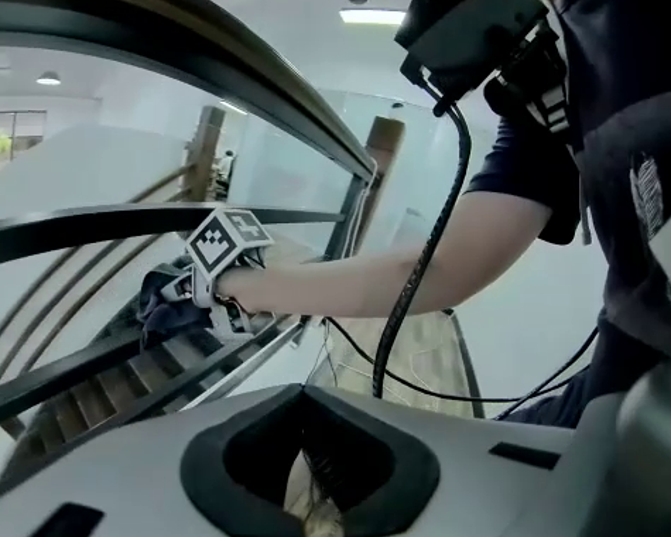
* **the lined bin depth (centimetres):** not in this picture
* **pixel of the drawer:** drawer not visible
* **cloth (x, y):** (161, 307)
